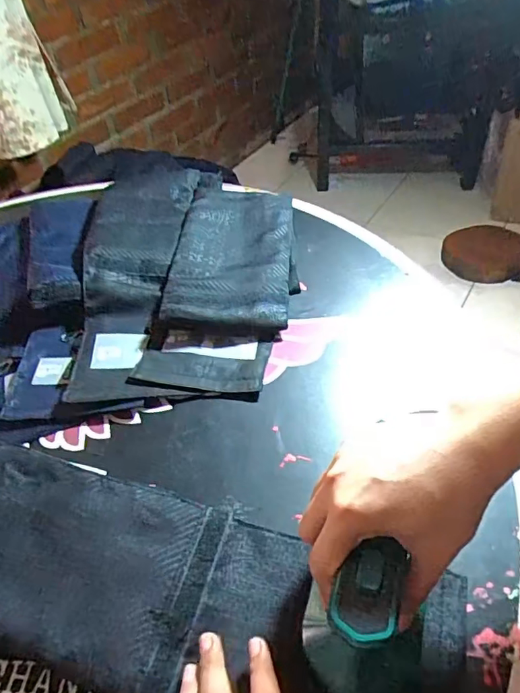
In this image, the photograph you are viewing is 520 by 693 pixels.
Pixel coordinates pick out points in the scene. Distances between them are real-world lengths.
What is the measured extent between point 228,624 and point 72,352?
342 mm

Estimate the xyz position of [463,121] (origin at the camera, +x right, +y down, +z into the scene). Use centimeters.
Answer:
(65.3, -72.2, 163.1)

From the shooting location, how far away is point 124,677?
0.338 meters

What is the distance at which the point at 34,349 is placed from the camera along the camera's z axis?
57.3 centimetres

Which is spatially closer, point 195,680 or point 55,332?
point 195,680

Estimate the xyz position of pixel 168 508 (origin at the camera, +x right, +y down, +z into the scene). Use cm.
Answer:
(-7.5, 13.4, 41.9)

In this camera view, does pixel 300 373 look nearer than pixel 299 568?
No

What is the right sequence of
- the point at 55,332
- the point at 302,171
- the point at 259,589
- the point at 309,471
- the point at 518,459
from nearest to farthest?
the point at 518,459
the point at 259,589
the point at 309,471
the point at 55,332
the point at 302,171

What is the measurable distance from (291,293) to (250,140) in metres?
1.887

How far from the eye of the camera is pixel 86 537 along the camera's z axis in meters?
0.408

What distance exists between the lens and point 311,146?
2186mm

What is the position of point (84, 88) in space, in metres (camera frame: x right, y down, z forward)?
(-0.549, -0.808, 1.592)

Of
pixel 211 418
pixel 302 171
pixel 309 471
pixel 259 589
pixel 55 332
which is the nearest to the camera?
pixel 259 589

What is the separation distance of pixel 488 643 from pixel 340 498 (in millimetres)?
156

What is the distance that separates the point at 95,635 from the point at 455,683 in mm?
246

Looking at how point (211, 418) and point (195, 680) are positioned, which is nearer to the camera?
point (195, 680)

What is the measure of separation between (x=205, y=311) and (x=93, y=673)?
342 millimetres

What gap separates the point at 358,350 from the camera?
1.832ft

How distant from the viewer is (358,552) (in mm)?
312

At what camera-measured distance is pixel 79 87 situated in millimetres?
1593

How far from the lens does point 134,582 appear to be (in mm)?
381

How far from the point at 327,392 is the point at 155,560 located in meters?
0.228

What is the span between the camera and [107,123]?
1537mm
